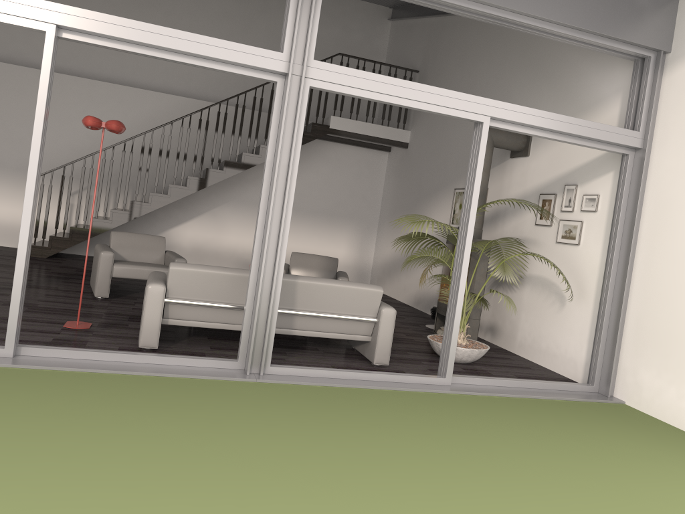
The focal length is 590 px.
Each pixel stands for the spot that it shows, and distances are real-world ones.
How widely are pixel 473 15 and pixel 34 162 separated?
3.47 m

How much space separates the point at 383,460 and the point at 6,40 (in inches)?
424

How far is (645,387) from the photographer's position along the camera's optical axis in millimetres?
4941

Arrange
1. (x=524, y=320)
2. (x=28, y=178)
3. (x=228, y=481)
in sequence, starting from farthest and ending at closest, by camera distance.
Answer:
(x=524, y=320)
(x=28, y=178)
(x=228, y=481)

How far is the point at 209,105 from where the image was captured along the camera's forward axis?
10.7 m

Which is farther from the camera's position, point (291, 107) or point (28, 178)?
point (291, 107)

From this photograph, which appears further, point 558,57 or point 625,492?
point 558,57

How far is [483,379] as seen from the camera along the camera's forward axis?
16.4 ft

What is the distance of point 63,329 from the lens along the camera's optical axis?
4.92 meters

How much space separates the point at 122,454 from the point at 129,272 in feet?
13.0

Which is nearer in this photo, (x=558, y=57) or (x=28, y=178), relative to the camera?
(x=28, y=178)

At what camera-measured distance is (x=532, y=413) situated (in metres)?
4.41

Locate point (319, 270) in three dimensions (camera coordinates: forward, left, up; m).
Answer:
(7.92, 0.31, -0.48)

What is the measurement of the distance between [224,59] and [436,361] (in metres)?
3.40

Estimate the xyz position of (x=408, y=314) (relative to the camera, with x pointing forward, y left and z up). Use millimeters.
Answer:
(8726, -970, -1180)

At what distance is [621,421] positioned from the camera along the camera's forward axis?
456 centimetres

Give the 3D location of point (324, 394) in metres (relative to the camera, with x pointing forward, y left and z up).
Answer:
(4.15, 0.13, -1.12)

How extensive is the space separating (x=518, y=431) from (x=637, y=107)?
316 cm

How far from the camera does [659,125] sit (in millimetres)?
5164

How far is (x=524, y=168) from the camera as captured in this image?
7.08 meters

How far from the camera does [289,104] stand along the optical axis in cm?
431

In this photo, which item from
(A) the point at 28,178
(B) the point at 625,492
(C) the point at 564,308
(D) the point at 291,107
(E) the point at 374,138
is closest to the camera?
(B) the point at 625,492

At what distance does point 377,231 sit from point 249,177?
271cm
